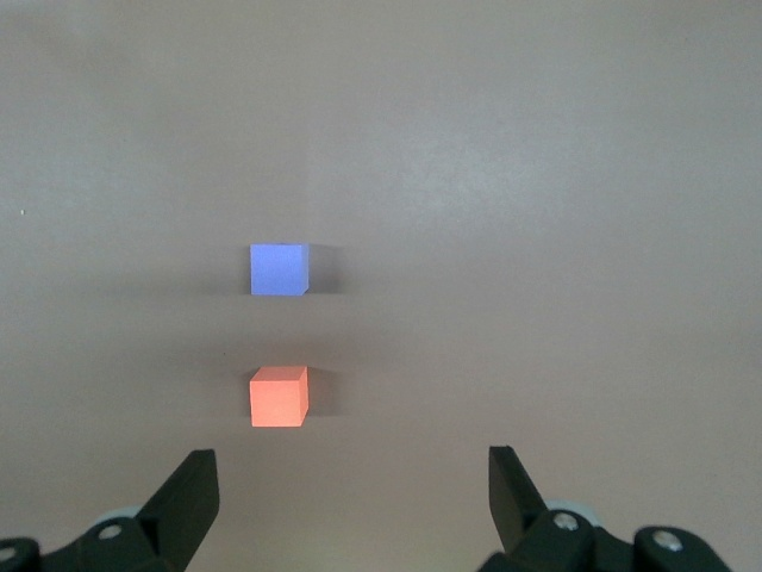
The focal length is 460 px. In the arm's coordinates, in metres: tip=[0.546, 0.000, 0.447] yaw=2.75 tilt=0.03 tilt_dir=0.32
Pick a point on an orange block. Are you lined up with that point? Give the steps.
Orange block: pixel (278, 398)
Where the gripper would land: (380, 286)
Offset right in the image ≈ -0.127 m
Offset up in the image ≈ -0.132 m
Image right, in the arm's axes = (cos(yaw), sin(yaw)) = (cos(2.75), sin(2.75)) = (-0.924, 0.382)
Image up, in the arm's axes = (-sin(yaw), cos(yaw)) = (-0.382, -0.924)
Move = offset right · image right + offset up · image up = -0.127 · (-0.924, 0.382) + (-0.132) · (-0.382, -0.924) = (0.168, 0.073) m
Goal = tip + move = (0.546, 0.000) + (0.168, 0.073) = (0.714, 0.073) m
Length of the move = √(0.168² + 0.073²) = 0.183 m
Lined up (within 0.02 m)? 0.183 ≥ 0.02, so no
